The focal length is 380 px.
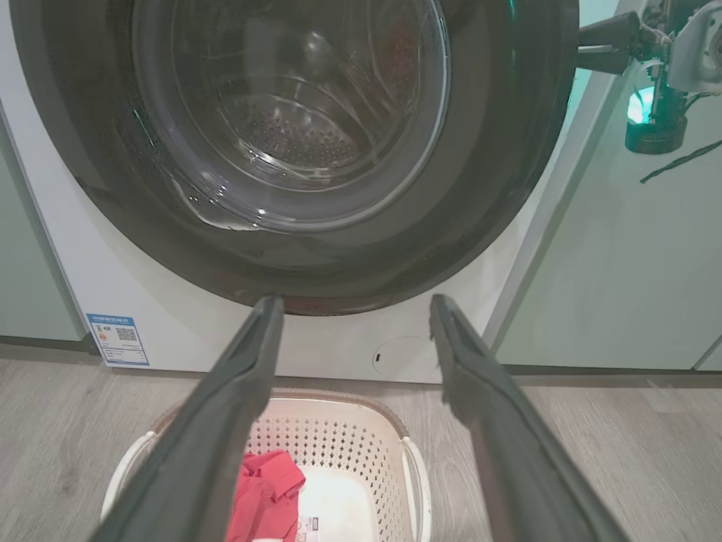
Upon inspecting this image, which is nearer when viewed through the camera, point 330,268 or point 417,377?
point 330,268

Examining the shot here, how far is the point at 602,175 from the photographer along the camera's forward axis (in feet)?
1.420

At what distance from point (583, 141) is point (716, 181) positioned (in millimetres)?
199

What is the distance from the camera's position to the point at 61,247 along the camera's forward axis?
474 mm

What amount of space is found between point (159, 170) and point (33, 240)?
8.47 inches

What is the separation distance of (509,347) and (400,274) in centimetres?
28.0

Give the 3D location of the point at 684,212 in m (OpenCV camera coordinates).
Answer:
(0.418, -0.075, 0.468)

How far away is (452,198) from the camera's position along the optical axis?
39.5cm

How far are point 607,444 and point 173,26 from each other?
84.4cm

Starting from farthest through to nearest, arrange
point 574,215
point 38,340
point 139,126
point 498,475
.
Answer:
point 38,340
point 574,215
point 139,126
point 498,475

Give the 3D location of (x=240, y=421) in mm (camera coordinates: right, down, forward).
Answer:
(-24, 30, 77)

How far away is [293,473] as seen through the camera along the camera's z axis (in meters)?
0.485

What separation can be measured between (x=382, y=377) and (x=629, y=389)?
1.668ft

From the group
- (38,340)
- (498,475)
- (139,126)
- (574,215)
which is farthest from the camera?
(38,340)

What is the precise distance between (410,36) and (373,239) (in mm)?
205

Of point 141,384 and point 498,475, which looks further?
point 141,384

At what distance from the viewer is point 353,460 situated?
51.9cm

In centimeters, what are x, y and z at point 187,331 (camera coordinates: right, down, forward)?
(-25.6, 9.0, 56.9)

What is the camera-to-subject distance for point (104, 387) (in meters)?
0.623

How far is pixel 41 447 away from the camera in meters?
0.536

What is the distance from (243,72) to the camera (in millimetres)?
378

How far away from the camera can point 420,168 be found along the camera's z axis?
0.394 metres

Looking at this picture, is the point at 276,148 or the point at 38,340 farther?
the point at 38,340
